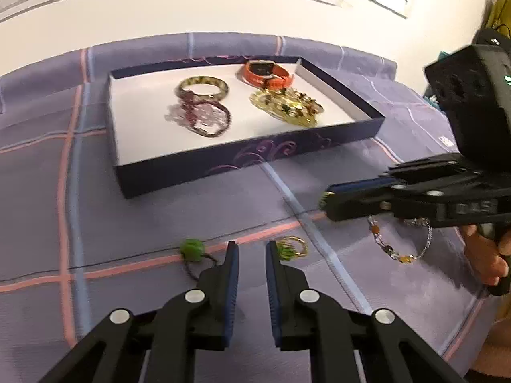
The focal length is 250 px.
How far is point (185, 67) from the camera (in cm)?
29.3
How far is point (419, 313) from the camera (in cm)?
13.6
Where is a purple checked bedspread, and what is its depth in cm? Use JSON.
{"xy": [53, 225], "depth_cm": 13.4}
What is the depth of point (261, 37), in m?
0.388
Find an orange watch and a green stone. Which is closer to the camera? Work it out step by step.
Orange watch: at (258, 71), depth ≈ 33.9 cm
Green stone: at (193, 250), depth ≈ 14.0 cm
Compare the depths: 14.0 < 33.9
Answer: green stone
